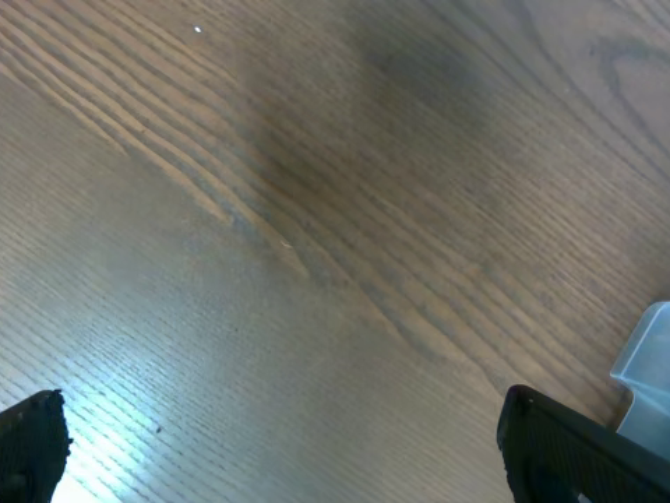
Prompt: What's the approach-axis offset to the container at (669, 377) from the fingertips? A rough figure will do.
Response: 0.16 m

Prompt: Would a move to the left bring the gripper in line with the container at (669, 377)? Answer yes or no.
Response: no

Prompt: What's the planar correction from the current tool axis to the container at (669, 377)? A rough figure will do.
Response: right: 0.27 m, then down: 0.14 m

